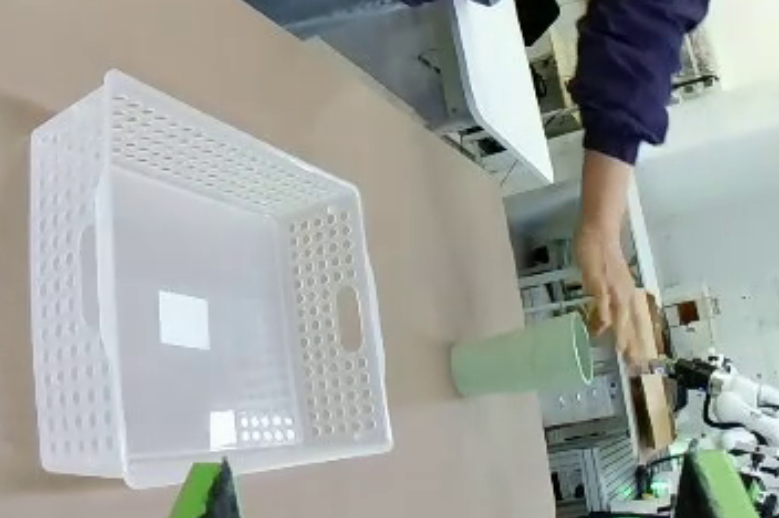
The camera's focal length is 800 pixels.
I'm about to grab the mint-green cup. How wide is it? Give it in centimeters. 7.0
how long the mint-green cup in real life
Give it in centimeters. 17.0
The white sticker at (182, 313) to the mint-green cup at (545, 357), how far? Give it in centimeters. 48.4
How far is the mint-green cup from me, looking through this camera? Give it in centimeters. 89.2
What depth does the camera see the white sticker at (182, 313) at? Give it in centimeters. 51.6
